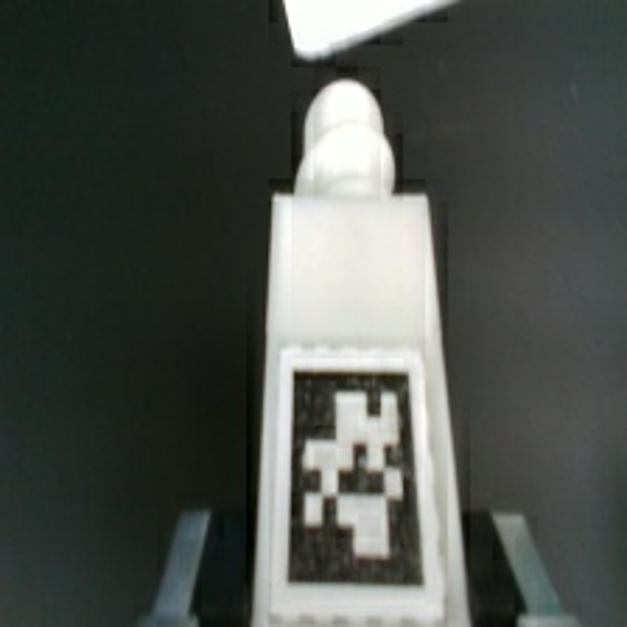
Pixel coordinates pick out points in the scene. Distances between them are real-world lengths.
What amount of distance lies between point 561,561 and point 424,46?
0.401 feet

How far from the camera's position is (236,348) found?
0.509 ft

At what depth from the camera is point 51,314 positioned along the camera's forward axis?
0.509 feet

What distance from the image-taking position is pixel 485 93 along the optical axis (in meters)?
0.18

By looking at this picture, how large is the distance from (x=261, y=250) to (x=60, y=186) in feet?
0.25

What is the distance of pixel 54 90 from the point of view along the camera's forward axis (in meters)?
0.18

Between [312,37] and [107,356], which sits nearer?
[107,356]

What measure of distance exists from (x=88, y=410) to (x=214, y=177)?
0.06m

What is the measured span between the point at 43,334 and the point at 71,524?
0.131ft

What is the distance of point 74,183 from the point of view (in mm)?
167

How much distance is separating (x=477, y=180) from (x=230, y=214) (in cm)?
9.6

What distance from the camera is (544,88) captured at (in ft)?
0.61

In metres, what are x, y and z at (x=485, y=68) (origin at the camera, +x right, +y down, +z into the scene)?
(0.071, -0.057, 0.187)

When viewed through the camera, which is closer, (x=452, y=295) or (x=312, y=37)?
(x=452, y=295)

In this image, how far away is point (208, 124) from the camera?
0.17m

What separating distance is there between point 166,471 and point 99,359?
3.3 cm

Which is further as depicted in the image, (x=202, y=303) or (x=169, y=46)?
(x=169, y=46)

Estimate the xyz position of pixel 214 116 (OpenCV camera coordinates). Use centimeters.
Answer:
(-4.1, -4.3, 17.6)

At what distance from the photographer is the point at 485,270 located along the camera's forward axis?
166 millimetres

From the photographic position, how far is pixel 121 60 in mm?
181

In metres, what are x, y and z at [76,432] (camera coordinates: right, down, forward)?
(-0.080, 0.023, 0.147)
